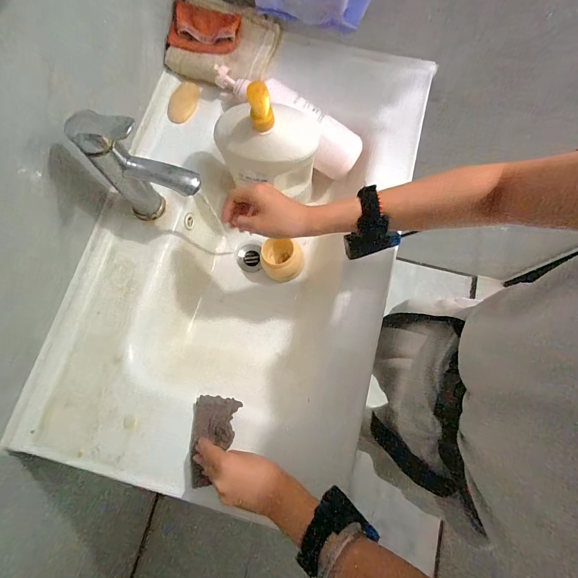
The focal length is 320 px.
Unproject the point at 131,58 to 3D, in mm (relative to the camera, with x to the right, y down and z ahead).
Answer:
(-256, -373, 524)

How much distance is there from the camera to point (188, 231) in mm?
557

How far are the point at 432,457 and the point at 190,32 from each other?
72.9 cm

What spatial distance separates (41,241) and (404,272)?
1.119m

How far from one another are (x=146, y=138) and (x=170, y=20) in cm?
20.4

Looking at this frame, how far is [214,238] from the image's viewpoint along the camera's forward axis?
599 mm

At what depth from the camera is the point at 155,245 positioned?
0.513 metres

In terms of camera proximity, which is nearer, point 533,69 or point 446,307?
point 446,307

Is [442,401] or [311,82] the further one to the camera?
[311,82]

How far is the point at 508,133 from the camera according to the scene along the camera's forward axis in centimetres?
71.1

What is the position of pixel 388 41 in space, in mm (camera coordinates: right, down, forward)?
(179, -443, 583)

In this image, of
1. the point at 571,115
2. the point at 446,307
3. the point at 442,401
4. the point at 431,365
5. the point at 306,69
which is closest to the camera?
the point at 442,401

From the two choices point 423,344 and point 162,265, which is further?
point 162,265

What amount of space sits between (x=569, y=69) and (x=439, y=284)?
2.519ft

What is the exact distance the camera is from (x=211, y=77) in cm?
56.1

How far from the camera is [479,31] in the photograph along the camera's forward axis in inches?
21.75

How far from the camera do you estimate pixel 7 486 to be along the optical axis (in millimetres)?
358

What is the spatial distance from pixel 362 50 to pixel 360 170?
20.2 cm

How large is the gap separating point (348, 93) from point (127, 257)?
47.0 cm

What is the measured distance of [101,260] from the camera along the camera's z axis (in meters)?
0.486

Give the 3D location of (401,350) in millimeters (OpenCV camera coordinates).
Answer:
(163, 90, 461)

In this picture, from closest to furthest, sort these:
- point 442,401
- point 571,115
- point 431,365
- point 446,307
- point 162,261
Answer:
1. point 442,401
2. point 431,365
3. point 446,307
4. point 162,261
5. point 571,115

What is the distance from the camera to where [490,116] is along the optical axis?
2.265 feet
